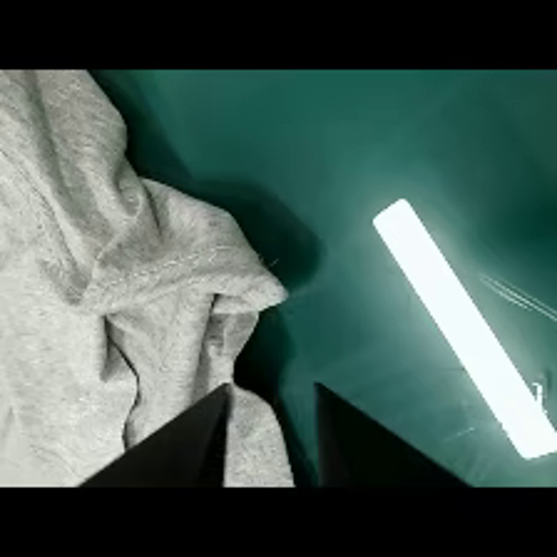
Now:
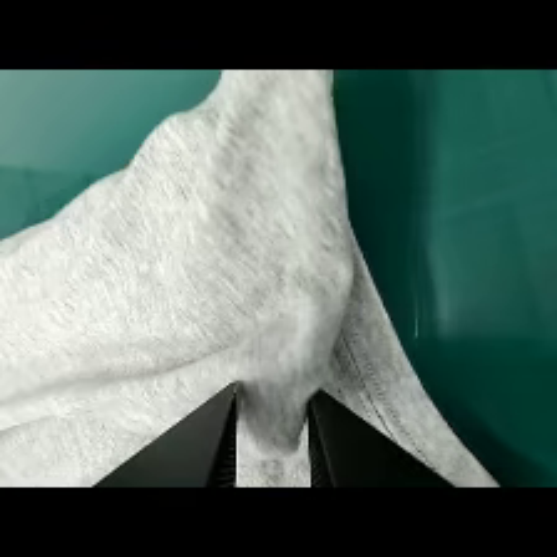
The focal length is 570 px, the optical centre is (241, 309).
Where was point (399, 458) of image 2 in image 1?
on the gripper
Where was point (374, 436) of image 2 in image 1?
on the gripper
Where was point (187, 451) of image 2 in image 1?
on the gripper
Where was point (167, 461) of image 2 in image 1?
on the gripper
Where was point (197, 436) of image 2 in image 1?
on the gripper
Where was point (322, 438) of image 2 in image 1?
on the gripper
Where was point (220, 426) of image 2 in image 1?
on the gripper
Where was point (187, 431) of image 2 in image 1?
on the gripper
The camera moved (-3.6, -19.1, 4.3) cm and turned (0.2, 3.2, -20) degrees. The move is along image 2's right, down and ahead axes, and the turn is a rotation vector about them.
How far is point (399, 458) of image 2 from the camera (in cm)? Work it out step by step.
Same point in image 1: it moves with the camera, so can't triangulate
Depth ≈ 13.6 cm
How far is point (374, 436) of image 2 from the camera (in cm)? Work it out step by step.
Same point in image 1: it moves with the camera, so can't triangulate
Depth ≈ 15.0 cm
